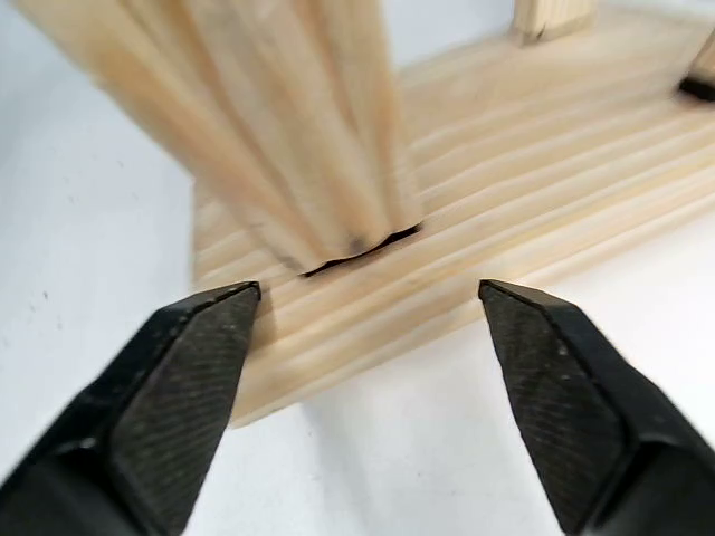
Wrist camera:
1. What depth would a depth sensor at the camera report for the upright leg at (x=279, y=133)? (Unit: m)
~0.077 m
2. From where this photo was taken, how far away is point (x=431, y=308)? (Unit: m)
~0.107 m
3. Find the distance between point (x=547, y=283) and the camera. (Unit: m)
~0.115 m
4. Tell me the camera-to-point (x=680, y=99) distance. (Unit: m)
~0.137 m
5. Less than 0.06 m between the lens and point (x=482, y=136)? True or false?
false
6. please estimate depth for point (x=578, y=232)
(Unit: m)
~0.111 m
